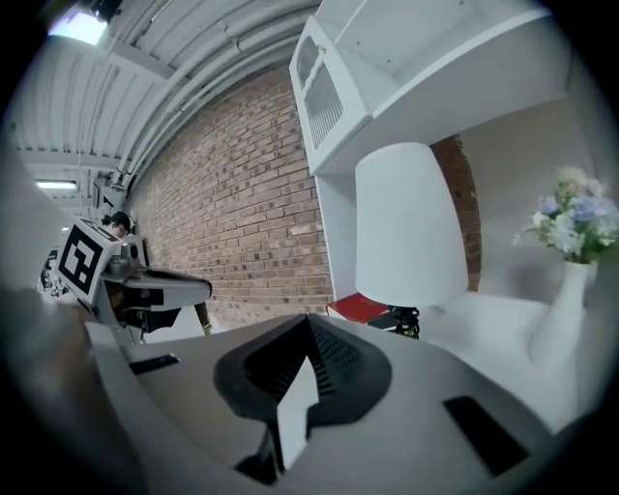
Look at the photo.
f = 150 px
If you measured straight from the point at <182, 169> to the point at <358, 348> with a ruler, what would you get? Roughly is fine.
1779mm
is the point at <358, 348> behind the point at <318, 221> depth-wise
No
In this photo, does the point at <382, 144> lie less than 670mm from the point the shot was taken from?
Yes
Estimate the distance between the camera and the point at <331, 357>. Roughly is fine.
76mm
Say which is nearer to the lens: the point at <182, 169> or the point at <340, 361>.
The point at <340, 361>
please estimate depth for the point at <347, 252>
Roughly is fine.
527mm
Straight-line distance, the point at <347, 252> to the point at <340, 361>? Roughly is fine.
476mm
how far is it the point at <331, 357> to the point at <318, 221>
Roughly is fine.
705mm
